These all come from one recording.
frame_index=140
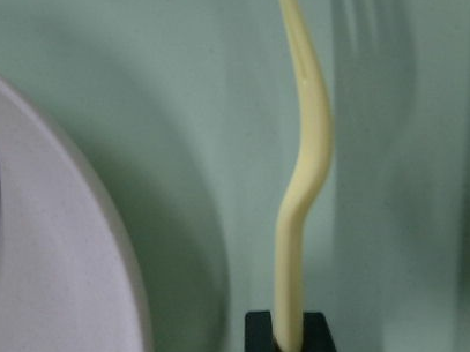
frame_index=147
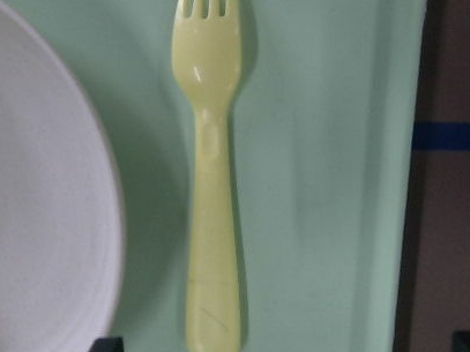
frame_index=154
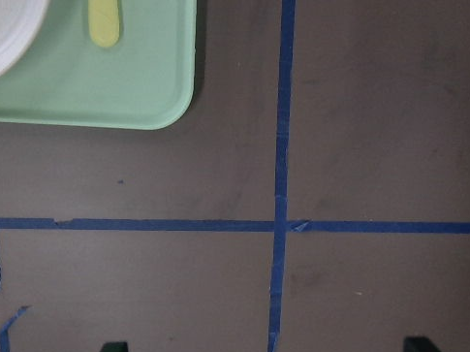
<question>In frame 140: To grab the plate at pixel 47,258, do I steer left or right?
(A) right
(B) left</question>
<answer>B</answer>
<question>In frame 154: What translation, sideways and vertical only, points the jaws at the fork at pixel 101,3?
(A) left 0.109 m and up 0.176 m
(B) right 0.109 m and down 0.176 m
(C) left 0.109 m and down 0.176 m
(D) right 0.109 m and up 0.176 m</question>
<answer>A</answer>
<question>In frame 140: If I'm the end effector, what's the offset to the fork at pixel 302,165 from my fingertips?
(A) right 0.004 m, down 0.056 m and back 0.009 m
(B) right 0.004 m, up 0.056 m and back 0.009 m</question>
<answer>B</answer>
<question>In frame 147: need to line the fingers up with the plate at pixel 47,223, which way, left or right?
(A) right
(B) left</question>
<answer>B</answer>
